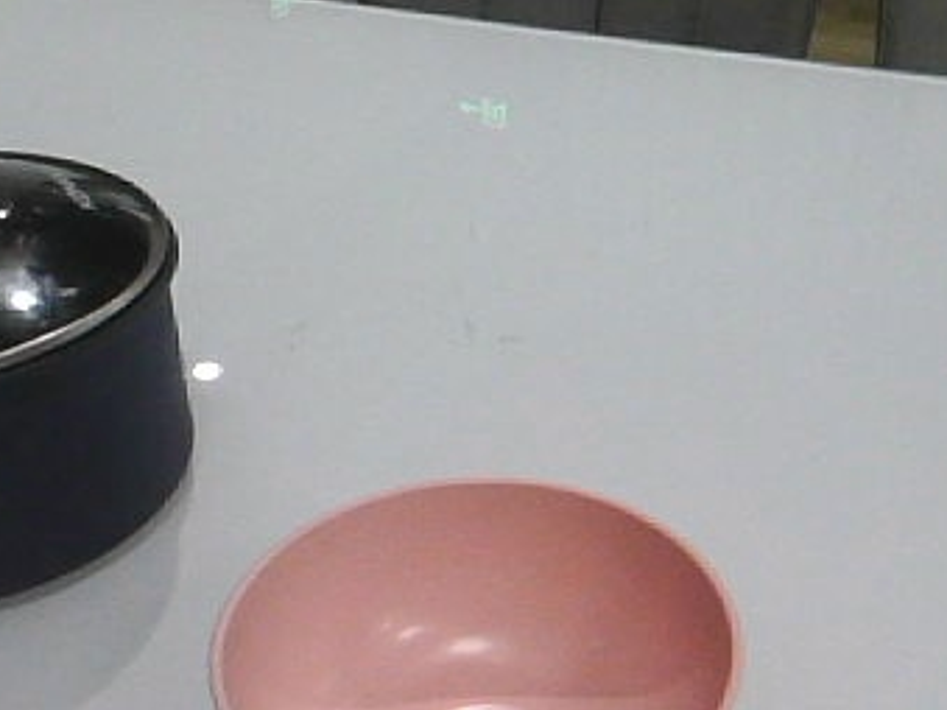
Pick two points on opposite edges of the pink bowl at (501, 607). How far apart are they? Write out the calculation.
True size ≈ 13.3 cm
Edge pixels: (217, 694), (733, 614)
Size in the image = √((733 − 217)² + (694 − 614)²) = 522 px
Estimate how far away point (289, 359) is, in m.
0.581
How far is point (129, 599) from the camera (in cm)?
45.4
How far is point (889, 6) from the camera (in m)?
1.141
